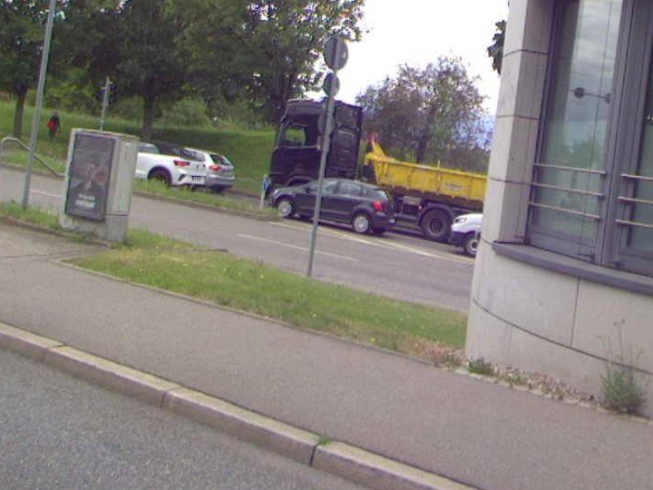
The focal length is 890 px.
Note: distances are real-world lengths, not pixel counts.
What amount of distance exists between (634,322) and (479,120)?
35.5 meters

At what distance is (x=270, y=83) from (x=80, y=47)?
33.0 ft

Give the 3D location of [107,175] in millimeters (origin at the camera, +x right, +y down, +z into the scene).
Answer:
(-2373, -751, 10053)

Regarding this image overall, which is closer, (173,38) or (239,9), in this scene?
(239,9)

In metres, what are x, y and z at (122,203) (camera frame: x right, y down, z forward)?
(-2.24, -0.46, 10.24)

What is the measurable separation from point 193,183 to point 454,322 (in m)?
17.0

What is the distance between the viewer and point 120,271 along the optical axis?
8640 millimetres

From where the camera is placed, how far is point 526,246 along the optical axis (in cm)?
697

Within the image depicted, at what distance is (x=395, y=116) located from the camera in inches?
1528

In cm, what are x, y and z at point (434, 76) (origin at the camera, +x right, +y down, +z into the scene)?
(501, -747, 4052)

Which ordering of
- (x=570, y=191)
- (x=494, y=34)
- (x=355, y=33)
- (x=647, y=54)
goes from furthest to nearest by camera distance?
(x=355, y=33) > (x=494, y=34) > (x=570, y=191) > (x=647, y=54)

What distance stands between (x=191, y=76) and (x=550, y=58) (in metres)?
35.7

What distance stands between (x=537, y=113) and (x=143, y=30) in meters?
35.5

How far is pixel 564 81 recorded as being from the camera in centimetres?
689

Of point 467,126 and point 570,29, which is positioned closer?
point 570,29

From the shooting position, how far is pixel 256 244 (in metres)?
20.5

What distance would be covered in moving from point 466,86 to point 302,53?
396 inches

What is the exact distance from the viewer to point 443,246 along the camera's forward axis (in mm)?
26878

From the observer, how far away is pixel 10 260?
8587mm

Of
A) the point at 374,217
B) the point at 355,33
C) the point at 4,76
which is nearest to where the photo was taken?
the point at 374,217

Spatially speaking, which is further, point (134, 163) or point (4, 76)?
point (4, 76)

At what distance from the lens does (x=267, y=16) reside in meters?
34.2

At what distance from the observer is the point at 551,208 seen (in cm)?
663
